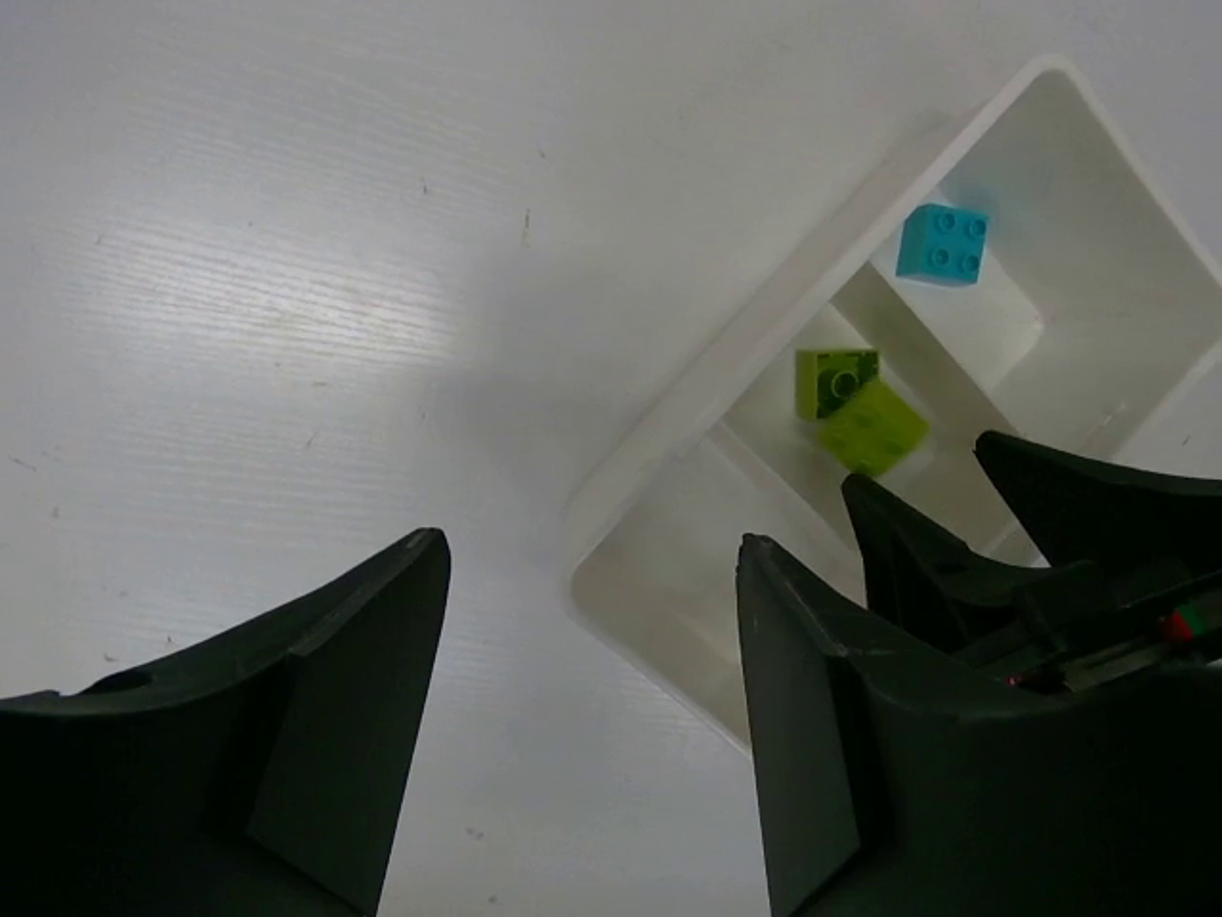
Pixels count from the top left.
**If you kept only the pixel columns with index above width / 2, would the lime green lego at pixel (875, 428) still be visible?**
yes

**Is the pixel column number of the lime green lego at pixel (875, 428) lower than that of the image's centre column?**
no

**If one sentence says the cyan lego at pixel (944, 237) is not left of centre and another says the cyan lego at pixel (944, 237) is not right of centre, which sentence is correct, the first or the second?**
the first

